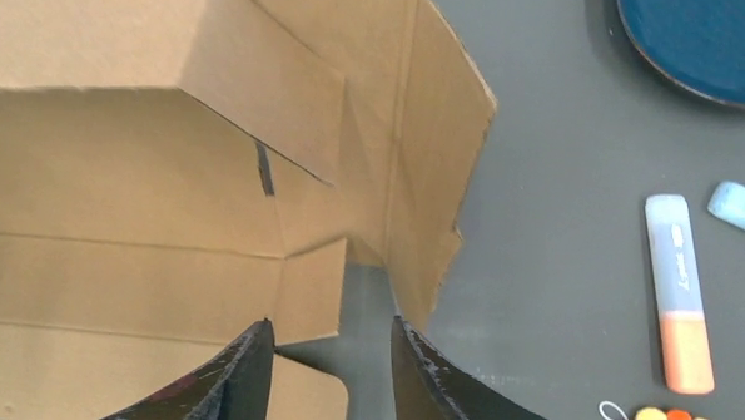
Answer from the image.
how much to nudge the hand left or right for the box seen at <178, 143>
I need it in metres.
Around 0.076 metres to the left.
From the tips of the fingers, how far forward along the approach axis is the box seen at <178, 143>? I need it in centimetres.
Estimated 11.6 centimetres.
